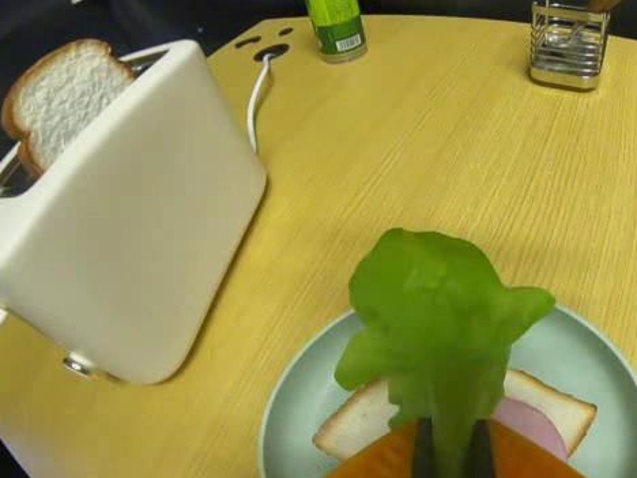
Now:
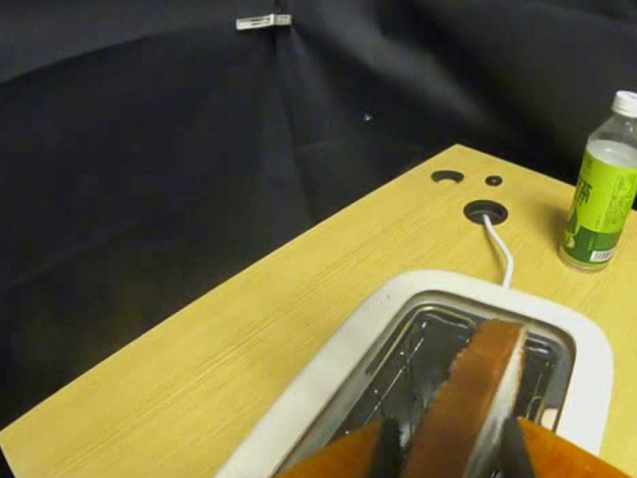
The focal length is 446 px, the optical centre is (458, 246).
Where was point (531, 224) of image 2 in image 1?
[306, 47]
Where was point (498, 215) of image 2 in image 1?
[279, 51]
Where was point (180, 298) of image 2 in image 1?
hidden
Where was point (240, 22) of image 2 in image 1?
out of view
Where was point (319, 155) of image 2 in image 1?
hidden
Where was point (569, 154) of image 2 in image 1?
out of view
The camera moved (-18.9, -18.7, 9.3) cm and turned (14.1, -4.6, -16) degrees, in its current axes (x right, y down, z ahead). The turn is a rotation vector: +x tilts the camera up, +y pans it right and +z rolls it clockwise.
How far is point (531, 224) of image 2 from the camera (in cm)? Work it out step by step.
Same point in image 1: (306, 47)
Lens distortion: too large to triangulate
Depth ≈ 56.8 cm
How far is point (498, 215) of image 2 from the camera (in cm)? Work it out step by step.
Same point in image 1: (279, 51)
Lens distortion: too large to triangulate
Depth ≈ 57.2 cm
